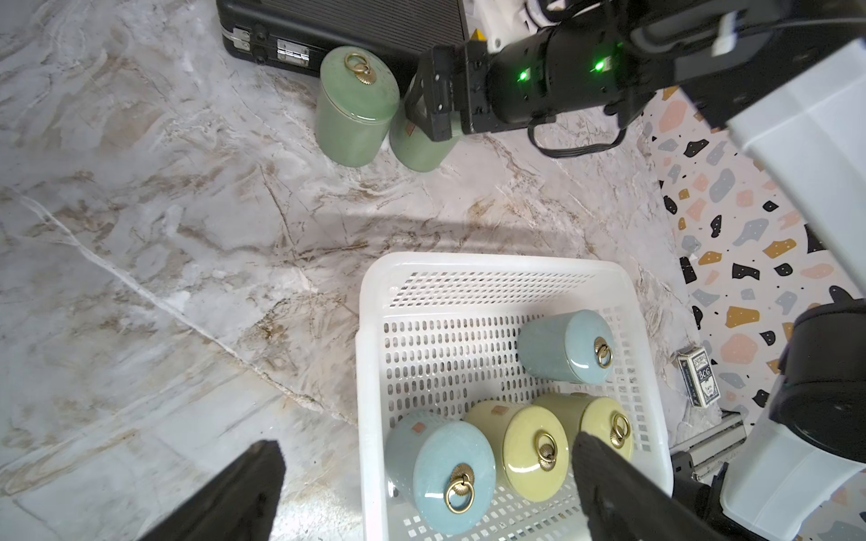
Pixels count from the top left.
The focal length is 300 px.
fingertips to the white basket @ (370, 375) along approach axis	11.2 centimetres
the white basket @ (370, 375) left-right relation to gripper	Left
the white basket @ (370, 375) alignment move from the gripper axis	4.3 centimetres to the left, then 7.4 centimetres down
